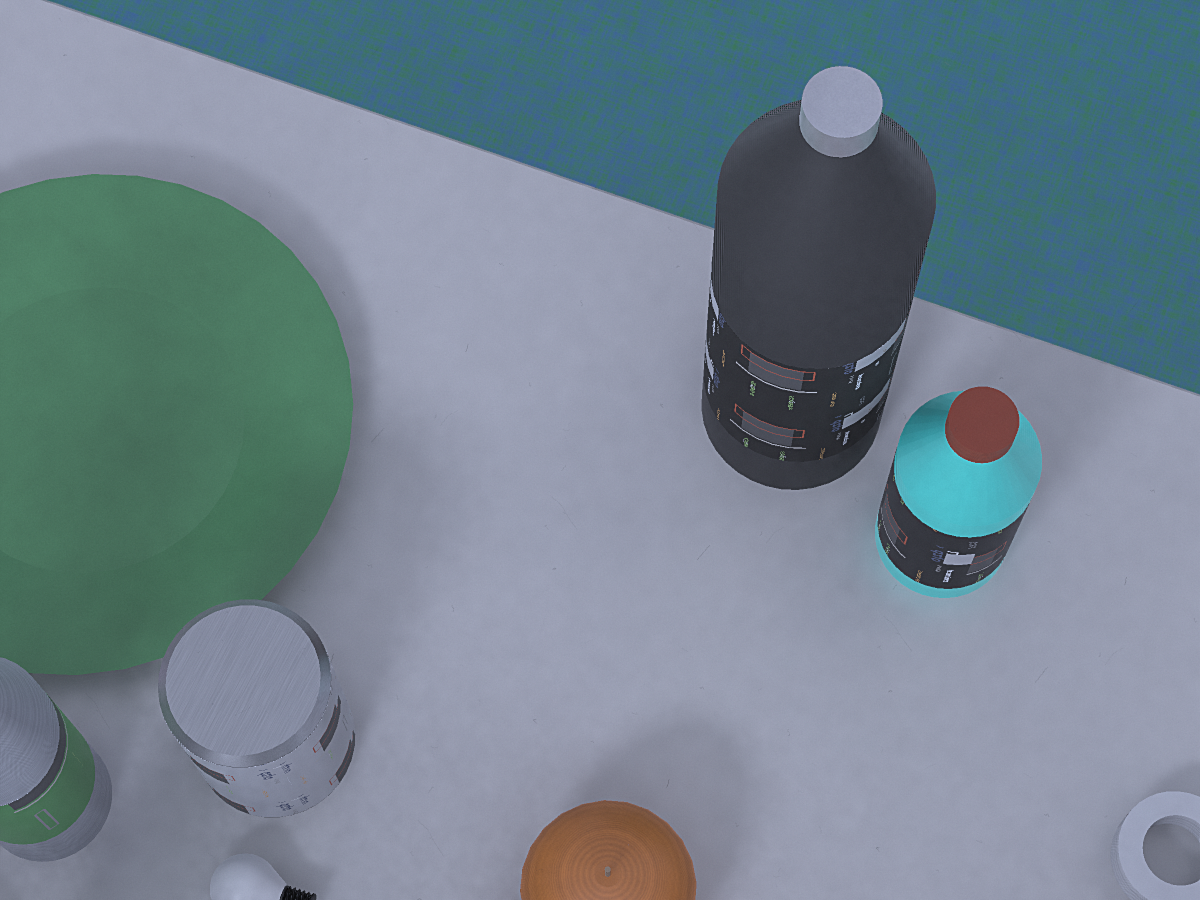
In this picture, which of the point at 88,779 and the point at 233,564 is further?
the point at 233,564

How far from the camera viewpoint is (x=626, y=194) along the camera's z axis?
1.968 meters

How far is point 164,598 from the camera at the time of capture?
1183 millimetres

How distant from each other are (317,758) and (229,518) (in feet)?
0.508

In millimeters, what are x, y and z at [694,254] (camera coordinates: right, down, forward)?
(47, -98, 1255)

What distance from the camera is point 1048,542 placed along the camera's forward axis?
1201 millimetres

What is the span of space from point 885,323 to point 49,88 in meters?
0.491

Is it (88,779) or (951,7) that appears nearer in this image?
(88,779)

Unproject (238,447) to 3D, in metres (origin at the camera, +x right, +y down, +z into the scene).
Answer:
(-0.175, -0.001, 1.218)

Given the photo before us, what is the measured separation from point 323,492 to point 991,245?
891 millimetres

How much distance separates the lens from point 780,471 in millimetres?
1189

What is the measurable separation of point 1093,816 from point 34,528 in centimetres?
51.8

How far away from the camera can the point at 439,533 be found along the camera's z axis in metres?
1.206

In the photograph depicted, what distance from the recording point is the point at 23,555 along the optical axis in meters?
1.200

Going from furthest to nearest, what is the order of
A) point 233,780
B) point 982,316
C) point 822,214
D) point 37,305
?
point 982,316
point 37,305
point 233,780
point 822,214

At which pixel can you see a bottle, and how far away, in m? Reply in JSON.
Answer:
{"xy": [957, 492], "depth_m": 1.081}

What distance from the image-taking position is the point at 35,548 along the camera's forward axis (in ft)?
3.940

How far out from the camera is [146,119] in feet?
4.215
